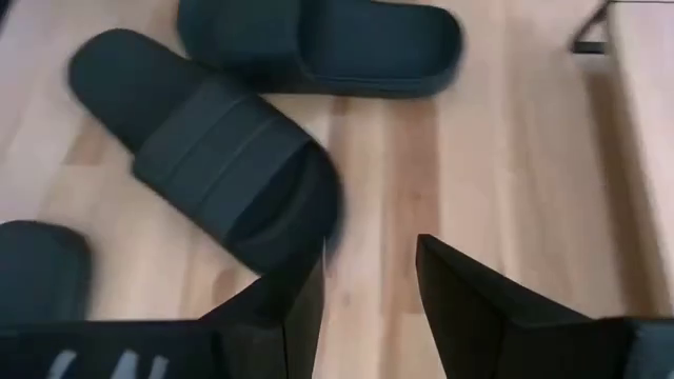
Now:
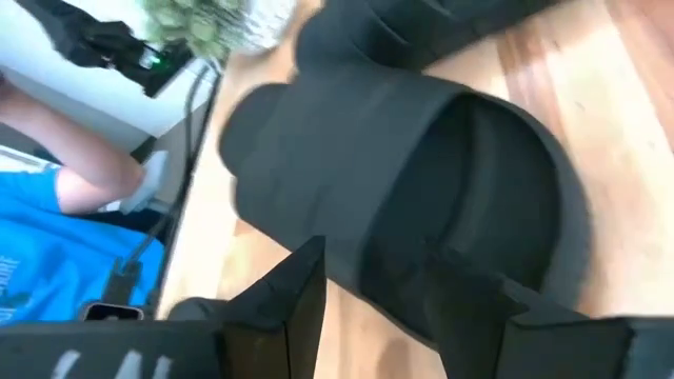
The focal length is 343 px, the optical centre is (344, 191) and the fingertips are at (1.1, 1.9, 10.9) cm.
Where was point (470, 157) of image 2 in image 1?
[298, 180]
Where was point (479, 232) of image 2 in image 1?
[293, 219]
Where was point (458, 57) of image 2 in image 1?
[304, 94]
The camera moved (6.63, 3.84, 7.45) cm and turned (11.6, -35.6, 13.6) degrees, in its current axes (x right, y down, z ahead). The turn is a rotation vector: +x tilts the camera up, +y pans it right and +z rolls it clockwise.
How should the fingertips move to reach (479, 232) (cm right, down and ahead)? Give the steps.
In image 1: (293, 219)
Lens distortion: small
Corrected for the turn = (293, 219) rotated by (-11.6, 35.6, -13.6) degrees = (541, 285)
Shift in x = 541 − 479 = 62 px
Pixels from centre = 541 − 344 = 197 px
Depth = (focal length × move right − pixels from centre × move ahead) / shift = (343 × 6.63 − 197 × 7.45) / 62 = (2274.09 − 1467.65) / 62 = 806.44 / 62 = 13.0 cm
Right of the camera = (x − centre x) × depth / focal length = (479 − 344) × 13.0 / 343 = 5.1 cm
Down from the camera = (y − centre y) × depth / focal length = (232 − 191) × 13.0 / 343 = 1.6 cm
From the fingertips = (right, down, depth) − fingertips = (5.1, 1.6, 13.0) − (1.1, 1.9, 10.9) = (4.0, -0.3, 2.1) cm
Is that point where the fingertips would close? no
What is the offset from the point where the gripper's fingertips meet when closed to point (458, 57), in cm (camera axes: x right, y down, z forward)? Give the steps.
In image 1: (304, 94)
Lens distortion: small
Corrected for the turn = (304, 94) rotated by (-11.6, 35.6, -13.6) degrees = (513, 146)
Shift in y = 146 − 57 = 89 px
Pixels from centre = 146 − 191 = -45 px
Depth = (focal length × move down − pixels from centre × move ahead) / shift = (343 × 3.84 − (-45) × 7.45) / 89 = (1317.12 − (-335.25)) / 89 = 1652.37 / 89 = 18.6 cm
Right of the camera = (x − centre x) × depth / focal length = (458 − 344) × 18.6 / 343 = 6.2 cm
Down from the camera = (y − centre y) × depth / focal length = (57 − 191) × 18.6 / 343 = -7.3 cm
From the fingertips = (right, down, depth) − fingertips = (6.2, -7.3, 18.6) − (1.1, 1.9, 10.9) = (5.1, -9.2, 7.7) cm
Is that point where the fingertips would close? no
